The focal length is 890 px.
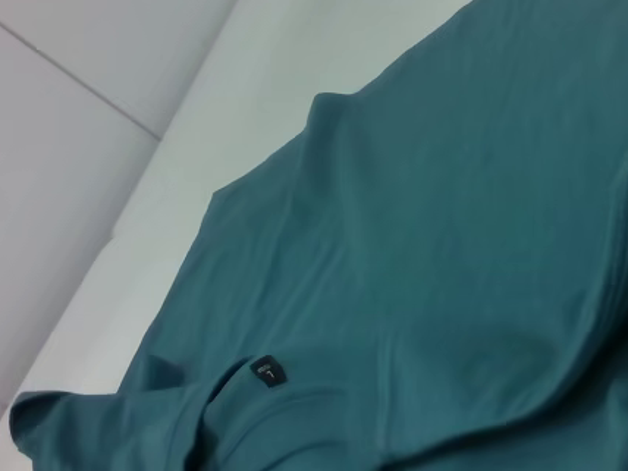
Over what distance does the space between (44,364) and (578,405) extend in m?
0.810

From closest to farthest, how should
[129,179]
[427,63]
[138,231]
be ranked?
1. [427,63]
2. [138,231]
3. [129,179]

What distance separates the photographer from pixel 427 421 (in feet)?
1.067

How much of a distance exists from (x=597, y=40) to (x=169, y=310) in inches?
15.13

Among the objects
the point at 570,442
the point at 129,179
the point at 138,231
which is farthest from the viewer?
the point at 129,179

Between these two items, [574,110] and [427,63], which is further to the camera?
[427,63]

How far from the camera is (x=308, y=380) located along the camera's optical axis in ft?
1.375

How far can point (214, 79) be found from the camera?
112.7 cm

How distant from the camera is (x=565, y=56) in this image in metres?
0.413

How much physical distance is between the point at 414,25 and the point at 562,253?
341 millimetres

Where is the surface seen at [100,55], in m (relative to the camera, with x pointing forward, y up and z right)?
(1.192, 0.237, -0.279)

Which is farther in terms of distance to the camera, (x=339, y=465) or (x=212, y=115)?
(x=212, y=115)

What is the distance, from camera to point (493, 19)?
1.648 ft

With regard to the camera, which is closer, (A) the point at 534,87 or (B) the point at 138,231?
(A) the point at 534,87

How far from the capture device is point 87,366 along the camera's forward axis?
0.826 metres

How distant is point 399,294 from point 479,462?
12.4cm

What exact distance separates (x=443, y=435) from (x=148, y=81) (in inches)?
39.09

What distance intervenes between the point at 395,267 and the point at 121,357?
0.392m

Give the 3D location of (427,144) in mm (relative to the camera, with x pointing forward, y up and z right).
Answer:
(477, 49, 61)

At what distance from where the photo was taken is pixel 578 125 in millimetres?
373

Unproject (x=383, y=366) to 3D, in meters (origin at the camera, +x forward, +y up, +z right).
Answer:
(0.375, -0.055, 0.029)

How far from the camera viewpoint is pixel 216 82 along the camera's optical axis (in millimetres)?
1112

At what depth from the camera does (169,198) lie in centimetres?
95.6
